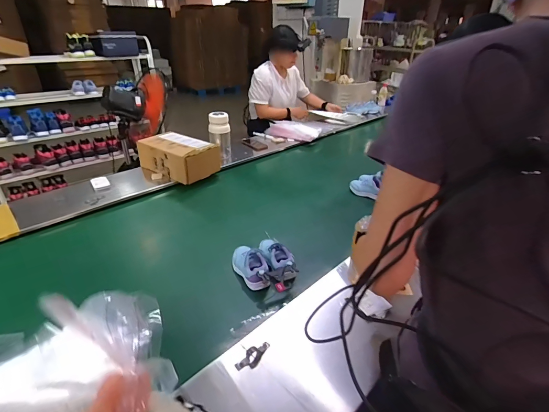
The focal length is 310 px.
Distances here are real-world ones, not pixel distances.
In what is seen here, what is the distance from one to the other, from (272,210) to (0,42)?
5.909 ft

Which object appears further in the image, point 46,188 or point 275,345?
point 46,188

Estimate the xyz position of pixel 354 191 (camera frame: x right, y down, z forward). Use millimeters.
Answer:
(321, -60, 1239)

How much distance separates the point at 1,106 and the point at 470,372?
2416 millimetres

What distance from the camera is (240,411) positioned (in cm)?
51.6

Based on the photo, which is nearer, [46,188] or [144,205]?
[144,205]

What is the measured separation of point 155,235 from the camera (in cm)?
118.4

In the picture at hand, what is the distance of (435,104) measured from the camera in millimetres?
318

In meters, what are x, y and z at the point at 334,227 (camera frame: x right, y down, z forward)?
(0.207, 0.073, 1.073)

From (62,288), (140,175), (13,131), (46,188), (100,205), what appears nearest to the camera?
(62,288)

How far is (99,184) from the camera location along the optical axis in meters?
1.17

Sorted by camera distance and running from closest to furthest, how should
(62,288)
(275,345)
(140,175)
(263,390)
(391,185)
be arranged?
(391,185) → (263,390) → (275,345) → (62,288) → (140,175)

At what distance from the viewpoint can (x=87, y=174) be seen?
2.21 m

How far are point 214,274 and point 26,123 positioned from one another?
63.78 inches

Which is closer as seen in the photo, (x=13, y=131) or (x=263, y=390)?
(x=263, y=390)

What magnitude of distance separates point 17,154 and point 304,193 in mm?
1888

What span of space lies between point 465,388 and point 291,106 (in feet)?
6.14

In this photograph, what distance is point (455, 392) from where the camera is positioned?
1.326 ft

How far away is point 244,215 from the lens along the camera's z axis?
1.20m

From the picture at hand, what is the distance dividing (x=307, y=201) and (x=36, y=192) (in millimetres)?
1942

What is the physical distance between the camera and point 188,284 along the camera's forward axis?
1207 millimetres

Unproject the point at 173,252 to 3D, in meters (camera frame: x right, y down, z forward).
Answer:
(-0.390, 0.179, 1.201)

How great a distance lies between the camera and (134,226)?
1158 millimetres
